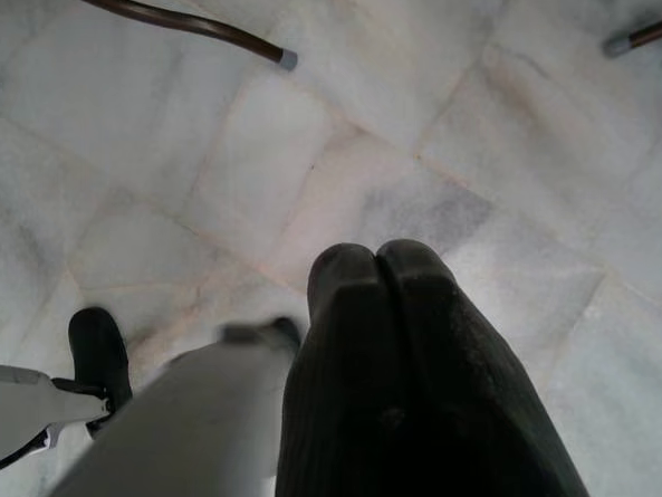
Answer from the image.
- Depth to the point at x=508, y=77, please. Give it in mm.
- roughly 613 mm
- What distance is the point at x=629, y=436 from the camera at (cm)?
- roughly 62 cm
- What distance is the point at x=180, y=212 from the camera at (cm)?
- roughly 63 cm
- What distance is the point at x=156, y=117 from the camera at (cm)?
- roughly 63 cm
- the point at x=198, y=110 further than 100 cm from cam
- no
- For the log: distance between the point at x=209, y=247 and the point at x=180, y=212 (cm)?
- roughly 6 cm
